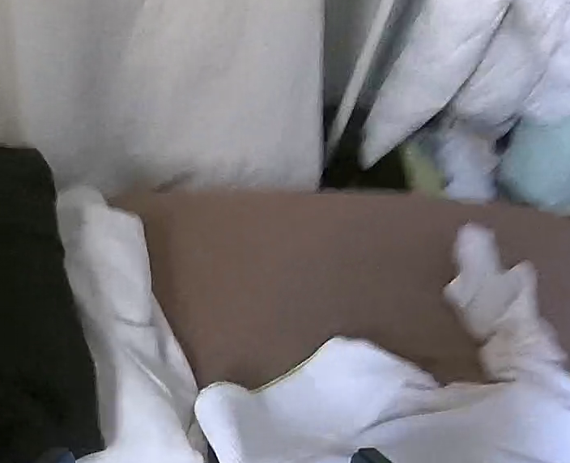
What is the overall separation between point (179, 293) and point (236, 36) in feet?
1.29

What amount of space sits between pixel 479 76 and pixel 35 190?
0.94 metres

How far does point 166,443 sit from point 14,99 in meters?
0.45

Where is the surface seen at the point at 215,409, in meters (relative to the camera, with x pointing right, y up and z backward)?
(-0.051, -0.131, -0.436)

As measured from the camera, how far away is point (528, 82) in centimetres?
114.0

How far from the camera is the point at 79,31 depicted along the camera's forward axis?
0.66 metres

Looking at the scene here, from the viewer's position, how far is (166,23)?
28.39 inches

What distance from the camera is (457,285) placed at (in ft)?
2.32

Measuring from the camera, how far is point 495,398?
548mm

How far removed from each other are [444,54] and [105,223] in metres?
0.73

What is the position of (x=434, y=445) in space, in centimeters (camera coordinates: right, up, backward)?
(12.7, -17.1, -47.0)

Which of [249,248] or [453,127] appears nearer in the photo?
[249,248]

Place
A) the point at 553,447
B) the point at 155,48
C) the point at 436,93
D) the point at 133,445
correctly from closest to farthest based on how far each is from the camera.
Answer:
1. the point at 133,445
2. the point at 553,447
3. the point at 155,48
4. the point at 436,93

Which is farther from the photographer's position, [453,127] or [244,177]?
[453,127]

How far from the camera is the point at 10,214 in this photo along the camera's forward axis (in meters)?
0.42

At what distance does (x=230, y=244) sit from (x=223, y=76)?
28.1cm

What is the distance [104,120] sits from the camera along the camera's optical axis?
742 millimetres

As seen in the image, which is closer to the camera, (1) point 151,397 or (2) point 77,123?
(1) point 151,397

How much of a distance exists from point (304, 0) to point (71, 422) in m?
0.65

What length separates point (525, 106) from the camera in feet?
3.92

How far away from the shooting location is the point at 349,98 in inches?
44.12

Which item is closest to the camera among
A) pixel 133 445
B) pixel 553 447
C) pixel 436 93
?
pixel 133 445

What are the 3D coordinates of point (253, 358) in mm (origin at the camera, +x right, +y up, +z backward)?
(-27, -110, -521)
